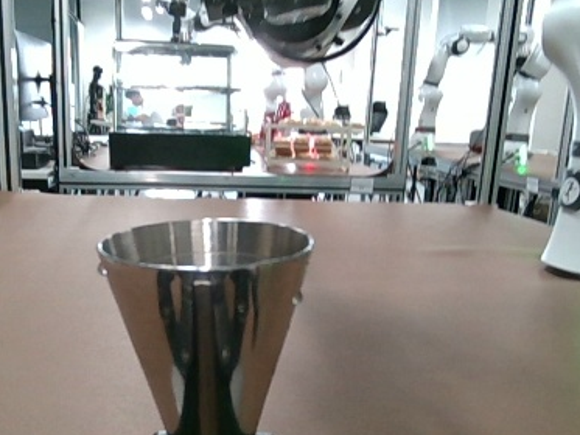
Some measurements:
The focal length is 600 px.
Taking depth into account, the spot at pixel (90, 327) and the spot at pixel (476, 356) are 37.0 centimeters apart.
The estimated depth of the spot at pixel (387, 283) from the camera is 79.4 centimeters.
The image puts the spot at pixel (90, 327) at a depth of 57.5 centimeters.
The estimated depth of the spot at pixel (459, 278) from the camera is 84.1 centimeters.
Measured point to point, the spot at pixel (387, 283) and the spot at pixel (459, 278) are 11.5 centimeters apart.
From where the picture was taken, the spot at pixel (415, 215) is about 135.6 centimeters away.
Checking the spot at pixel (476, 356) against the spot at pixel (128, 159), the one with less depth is the spot at pixel (476, 356).
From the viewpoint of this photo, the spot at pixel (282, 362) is 52.4 centimeters away.
